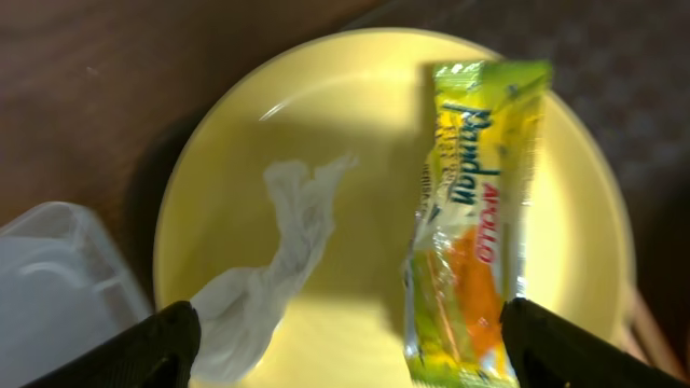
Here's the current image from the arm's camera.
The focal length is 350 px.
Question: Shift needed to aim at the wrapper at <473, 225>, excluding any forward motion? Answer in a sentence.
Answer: To point right at the wrapper at <473, 225>, I need to shift 2.0 inches right and 0.0 inches up.

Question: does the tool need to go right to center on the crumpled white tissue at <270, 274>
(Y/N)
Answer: N

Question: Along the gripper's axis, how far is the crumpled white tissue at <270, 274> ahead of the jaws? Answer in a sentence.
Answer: The forward distance from the fingertips along the gripper's pointing direction to the crumpled white tissue at <270, 274> is 1.7 inches.

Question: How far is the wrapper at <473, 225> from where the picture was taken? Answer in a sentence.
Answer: Judging by eye, the wrapper at <473, 225> is 5.4 inches from the camera.

